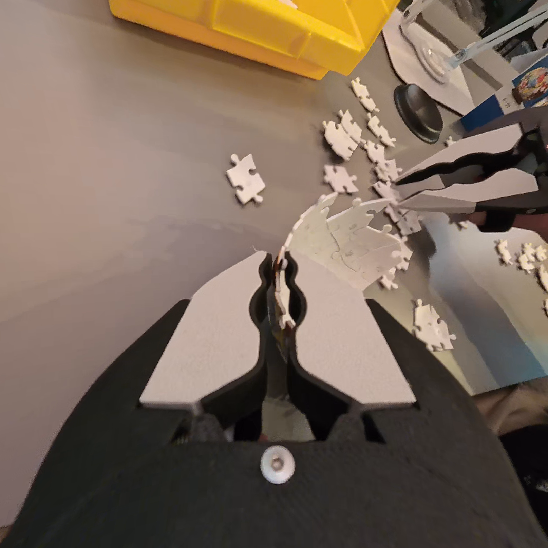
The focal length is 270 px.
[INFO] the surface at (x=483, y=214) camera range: 0.25 m
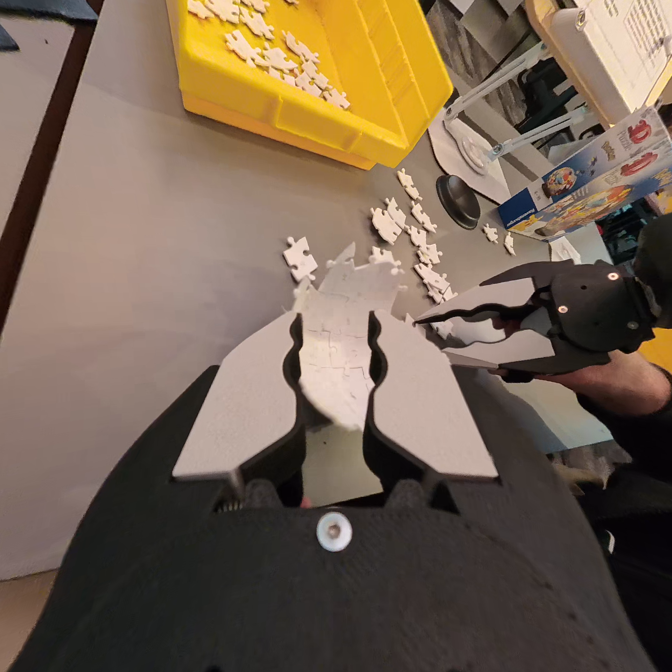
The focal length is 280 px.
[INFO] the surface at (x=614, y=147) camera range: 0.37 m
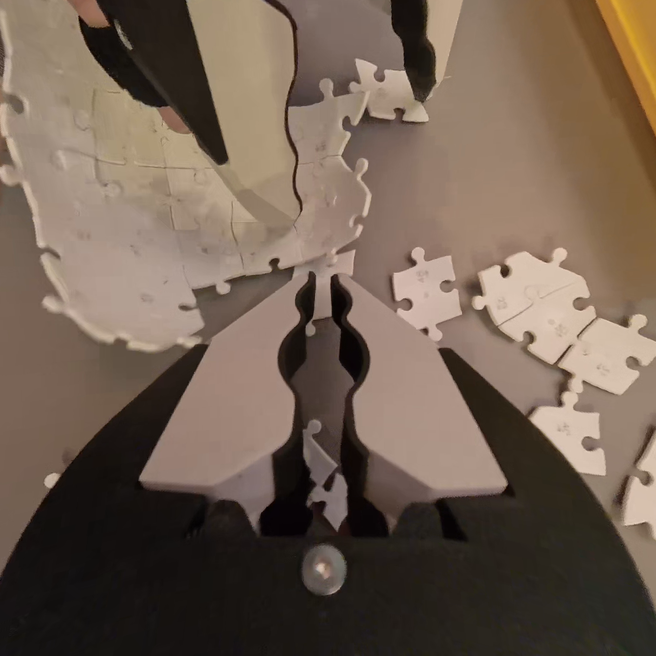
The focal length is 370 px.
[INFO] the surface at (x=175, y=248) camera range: 0.15 m
